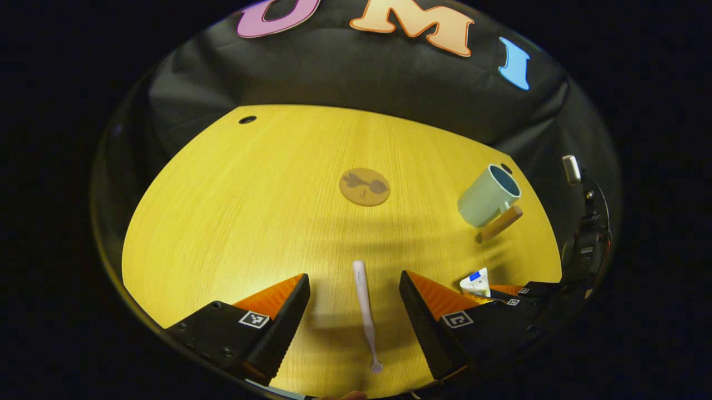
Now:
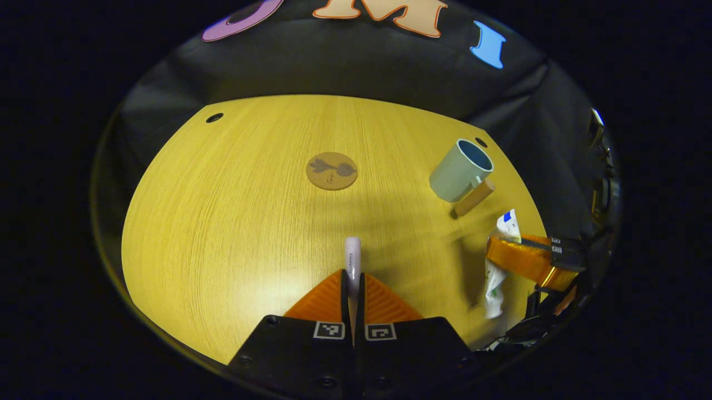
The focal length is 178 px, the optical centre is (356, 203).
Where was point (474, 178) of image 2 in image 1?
[503, 203]
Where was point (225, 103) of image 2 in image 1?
[259, 107]
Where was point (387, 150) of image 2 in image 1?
[419, 170]
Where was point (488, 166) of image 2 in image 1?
[516, 192]
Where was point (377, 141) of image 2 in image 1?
[409, 161]
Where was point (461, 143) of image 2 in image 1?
[492, 168]
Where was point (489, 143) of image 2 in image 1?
[514, 169]
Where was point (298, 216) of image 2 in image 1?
[328, 228]
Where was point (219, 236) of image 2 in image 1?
[241, 238]
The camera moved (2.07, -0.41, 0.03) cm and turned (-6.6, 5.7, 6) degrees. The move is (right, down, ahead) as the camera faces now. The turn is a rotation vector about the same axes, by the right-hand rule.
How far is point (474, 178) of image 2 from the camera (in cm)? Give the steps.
In image 1: (503, 203)
Lens distortion: too large to triangulate
Depth ~ 22.0 cm
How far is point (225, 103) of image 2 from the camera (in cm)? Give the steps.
In image 1: (259, 107)
Lens distortion: too large to triangulate
Depth ~ 35.9 cm
